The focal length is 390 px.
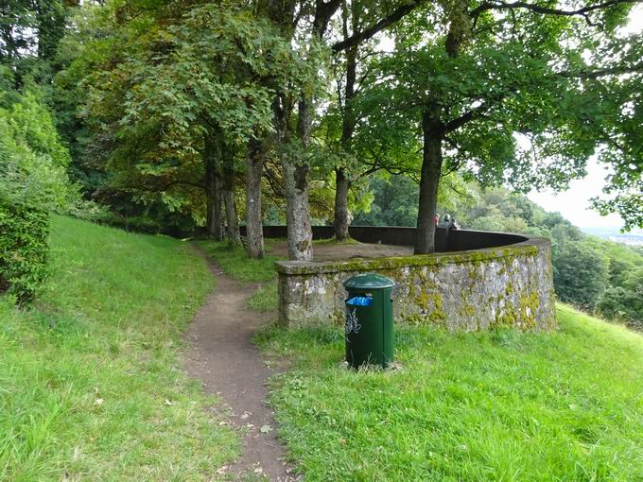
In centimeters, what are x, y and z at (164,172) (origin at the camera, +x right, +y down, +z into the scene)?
(-723, -315, 1809)

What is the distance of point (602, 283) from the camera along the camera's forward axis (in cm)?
3494

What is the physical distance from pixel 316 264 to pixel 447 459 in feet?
11.8

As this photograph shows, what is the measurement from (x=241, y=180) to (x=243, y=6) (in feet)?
42.6

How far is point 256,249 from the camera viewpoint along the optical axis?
1320cm

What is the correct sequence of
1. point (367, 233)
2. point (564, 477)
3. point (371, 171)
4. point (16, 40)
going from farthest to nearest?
point (16, 40) > point (367, 233) > point (371, 171) > point (564, 477)

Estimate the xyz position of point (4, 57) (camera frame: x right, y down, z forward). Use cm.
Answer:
(-1962, -1137, 2436)

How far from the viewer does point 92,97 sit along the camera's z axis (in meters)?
9.82

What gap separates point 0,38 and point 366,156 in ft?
86.4

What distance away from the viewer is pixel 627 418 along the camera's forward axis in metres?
3.49

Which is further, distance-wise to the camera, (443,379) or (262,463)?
(443,379)

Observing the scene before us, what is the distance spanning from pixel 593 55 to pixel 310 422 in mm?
9690

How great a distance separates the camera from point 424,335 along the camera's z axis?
579 cm

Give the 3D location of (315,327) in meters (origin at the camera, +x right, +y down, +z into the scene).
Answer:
(-0.09, 1.30, 5.90)

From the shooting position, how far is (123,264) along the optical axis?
356 inches

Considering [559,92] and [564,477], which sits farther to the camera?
[559,92]

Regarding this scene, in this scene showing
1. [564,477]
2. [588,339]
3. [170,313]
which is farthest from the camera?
[588,339]

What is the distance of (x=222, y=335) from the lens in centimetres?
640

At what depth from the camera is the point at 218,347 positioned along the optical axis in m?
5.85

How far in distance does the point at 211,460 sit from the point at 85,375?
139 centimetres

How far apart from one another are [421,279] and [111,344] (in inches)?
176

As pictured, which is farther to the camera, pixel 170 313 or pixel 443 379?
pixel 170 313

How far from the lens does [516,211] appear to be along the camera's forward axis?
59.5m
